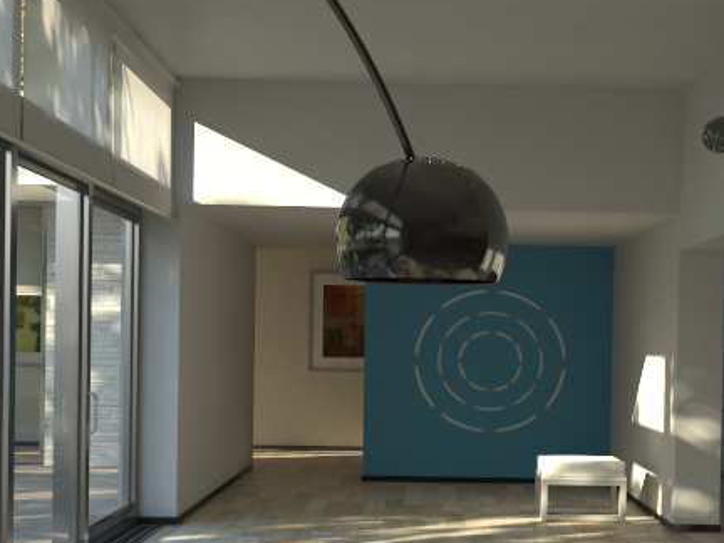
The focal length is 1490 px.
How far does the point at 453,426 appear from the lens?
13588mm

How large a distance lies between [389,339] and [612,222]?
329 centimetres

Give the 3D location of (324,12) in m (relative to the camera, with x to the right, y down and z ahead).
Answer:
(-0.20, -1.39, 8.18)

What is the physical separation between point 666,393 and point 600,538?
4.54 ft

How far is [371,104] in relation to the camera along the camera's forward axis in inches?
405

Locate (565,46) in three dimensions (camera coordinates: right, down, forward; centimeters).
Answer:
(121, -133, 886)

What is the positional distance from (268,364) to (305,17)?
31.4ft

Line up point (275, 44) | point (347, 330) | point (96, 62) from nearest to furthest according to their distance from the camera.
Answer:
point (96, 62), point (275, 44), point (347, 330)

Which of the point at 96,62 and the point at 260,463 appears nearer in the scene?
the point at 96,62

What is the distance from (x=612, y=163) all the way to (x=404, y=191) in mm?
8115

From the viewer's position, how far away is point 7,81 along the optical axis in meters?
6.24

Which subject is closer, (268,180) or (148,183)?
(148,183)

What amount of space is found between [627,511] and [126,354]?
404cm

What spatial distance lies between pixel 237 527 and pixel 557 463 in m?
2.35

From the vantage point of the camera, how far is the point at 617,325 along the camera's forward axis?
13.2m

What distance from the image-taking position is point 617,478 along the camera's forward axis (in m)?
10.6

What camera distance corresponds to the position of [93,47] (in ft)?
25.7

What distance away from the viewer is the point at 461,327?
13.6 meters

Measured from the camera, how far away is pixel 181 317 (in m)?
10.4

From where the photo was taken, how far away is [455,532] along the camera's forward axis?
9.96 m

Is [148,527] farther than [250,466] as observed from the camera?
No

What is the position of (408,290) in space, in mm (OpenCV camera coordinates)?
(426, 180, 13664)

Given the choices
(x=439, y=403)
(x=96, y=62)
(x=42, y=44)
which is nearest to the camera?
(x=42, y=44)
